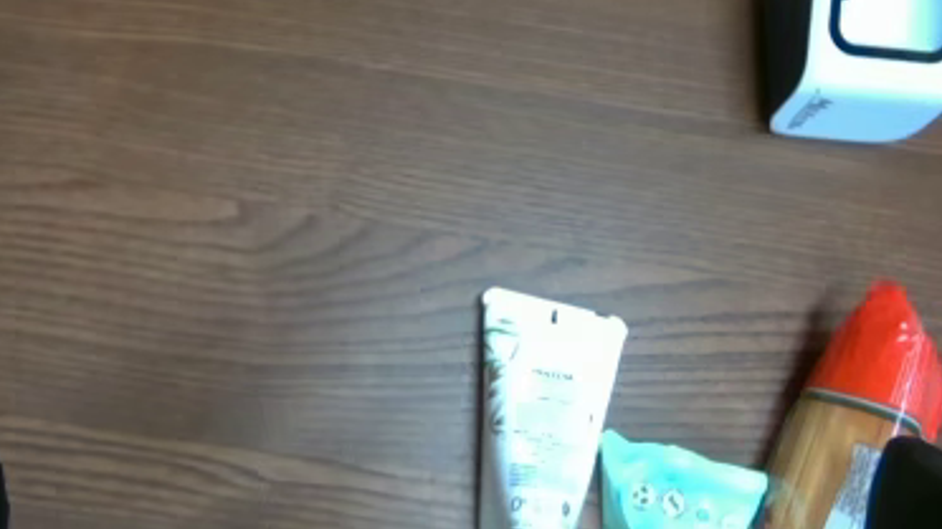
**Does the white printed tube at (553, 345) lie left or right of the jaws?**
Right

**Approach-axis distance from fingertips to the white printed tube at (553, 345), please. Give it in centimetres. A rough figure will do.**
About 27 centimetres

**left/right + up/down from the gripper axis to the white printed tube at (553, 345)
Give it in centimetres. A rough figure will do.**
7 centimetres to the right, 18 centimetres down

